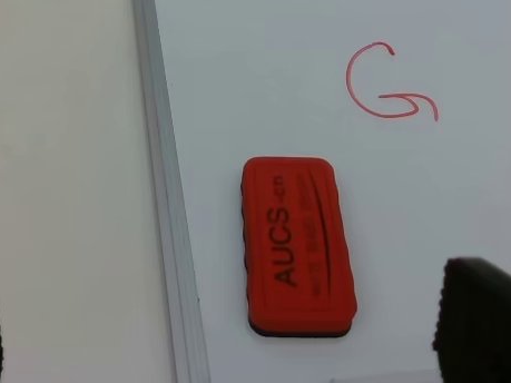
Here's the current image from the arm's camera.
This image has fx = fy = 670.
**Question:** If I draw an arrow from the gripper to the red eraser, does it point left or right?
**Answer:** right

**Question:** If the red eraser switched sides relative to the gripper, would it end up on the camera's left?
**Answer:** yes

